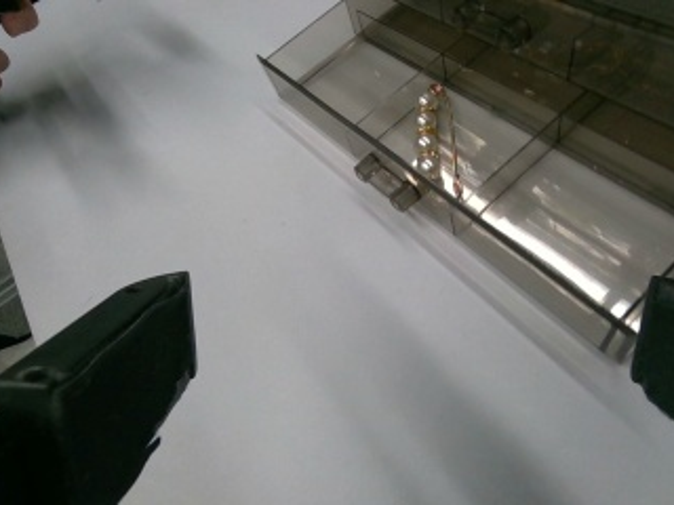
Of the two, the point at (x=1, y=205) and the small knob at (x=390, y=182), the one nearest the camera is the small knob at (x=390, y=182).
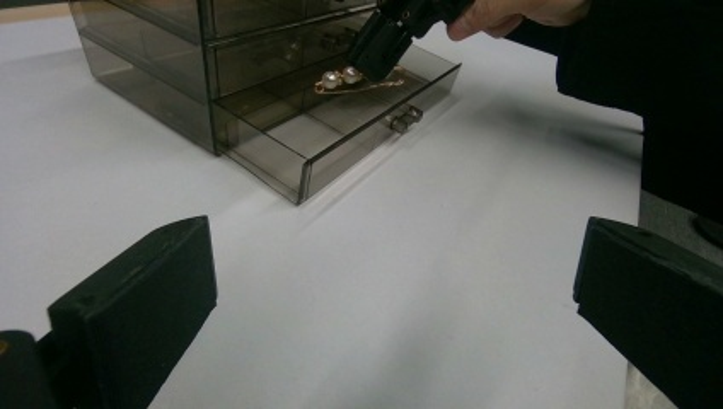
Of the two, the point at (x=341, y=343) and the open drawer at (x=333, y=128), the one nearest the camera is the point at (x=341, y=343).
